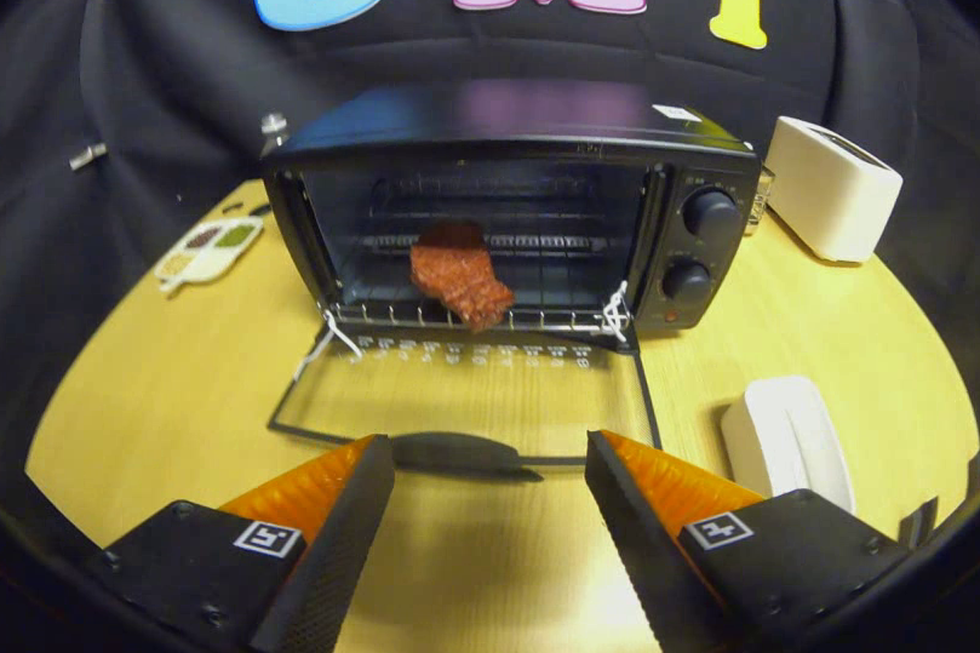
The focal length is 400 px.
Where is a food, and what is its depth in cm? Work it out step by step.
Location: (459, 284)
Edges: (427, 295), (491, 262)
Span in the image = sqrt((491 - 427)^2 + (295 - 262)^2) = 72 px
Physical span ≈ 5.2 cm
Distance = focal length * physical span / span in the image = 400 * 5.2 / 72 = 28.9 cm
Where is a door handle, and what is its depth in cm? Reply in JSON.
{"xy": [465, 453], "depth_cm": 24.2}
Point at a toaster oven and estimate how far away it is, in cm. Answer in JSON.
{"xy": [508, 217], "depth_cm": 39.6}
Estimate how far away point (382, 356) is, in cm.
32.0
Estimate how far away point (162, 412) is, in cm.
26.8
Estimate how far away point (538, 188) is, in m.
0.432
